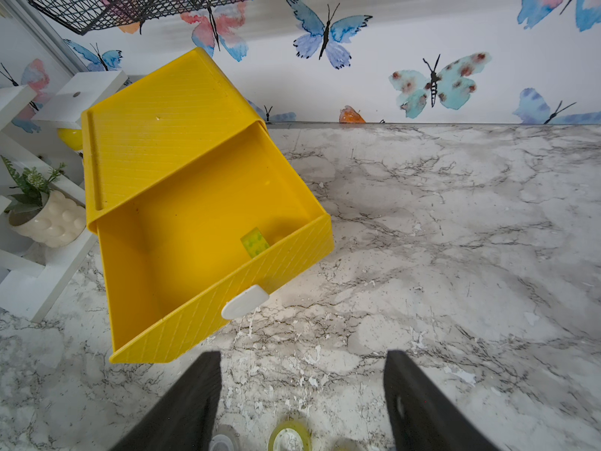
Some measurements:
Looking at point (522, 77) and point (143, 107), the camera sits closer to point (143, 107).
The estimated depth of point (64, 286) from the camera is 480 millimeters.
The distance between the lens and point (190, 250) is 272 millimeters.
